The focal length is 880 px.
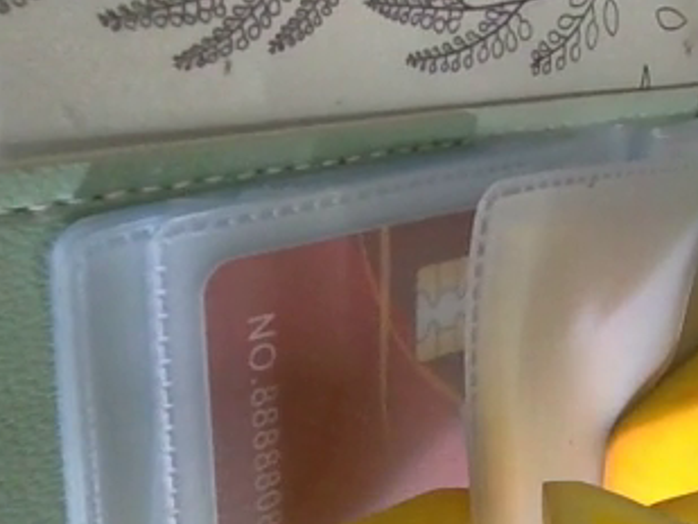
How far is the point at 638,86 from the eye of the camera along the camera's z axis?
0.116 metres

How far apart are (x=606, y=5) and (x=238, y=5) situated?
0.051 meters

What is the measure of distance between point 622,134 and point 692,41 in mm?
20

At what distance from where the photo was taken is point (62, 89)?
7.8 centimetres

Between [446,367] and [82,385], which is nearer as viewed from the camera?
[82,385]

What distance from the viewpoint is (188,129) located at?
0.279 ft

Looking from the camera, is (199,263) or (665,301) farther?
(665,301)

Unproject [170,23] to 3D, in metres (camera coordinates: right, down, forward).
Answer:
(-0.016, -0.021, 0.081)

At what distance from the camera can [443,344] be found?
0.346ft

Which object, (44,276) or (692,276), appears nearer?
(44,276)

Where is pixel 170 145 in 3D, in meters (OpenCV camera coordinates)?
(-0.016, -0.011, 0.083)

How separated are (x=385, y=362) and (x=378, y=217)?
0.017 metres

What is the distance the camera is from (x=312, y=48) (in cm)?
8.9

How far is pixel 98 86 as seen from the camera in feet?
0.261

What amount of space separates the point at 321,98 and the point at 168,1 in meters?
0.018

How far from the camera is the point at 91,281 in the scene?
0.269 ft

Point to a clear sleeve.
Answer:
(579, 274)

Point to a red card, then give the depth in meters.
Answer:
(330, 364), 0.097 meters

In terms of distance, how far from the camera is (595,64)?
0.110m
